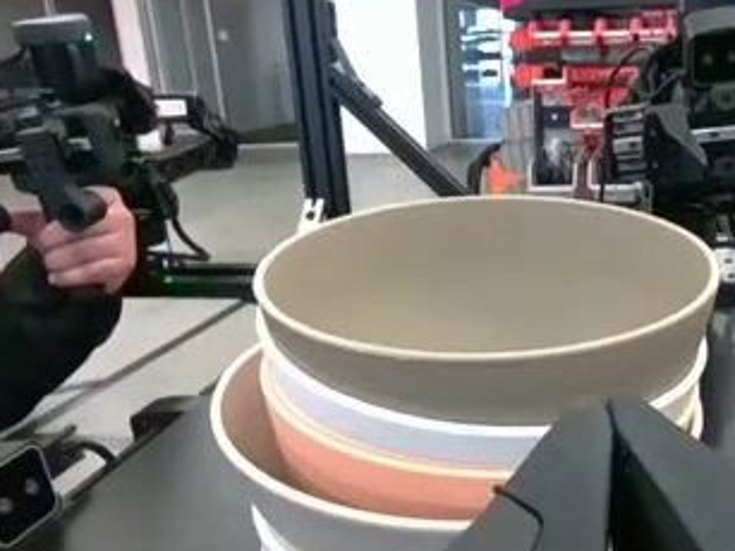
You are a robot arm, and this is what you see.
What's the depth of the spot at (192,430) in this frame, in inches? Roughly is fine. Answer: 22 in
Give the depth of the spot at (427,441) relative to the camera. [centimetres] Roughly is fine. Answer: 20 cm
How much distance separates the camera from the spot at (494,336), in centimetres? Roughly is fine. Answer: 32 cm
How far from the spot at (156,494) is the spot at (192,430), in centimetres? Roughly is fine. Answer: 8 cm
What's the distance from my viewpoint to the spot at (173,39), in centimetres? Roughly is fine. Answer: 537 cm
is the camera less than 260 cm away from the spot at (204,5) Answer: no
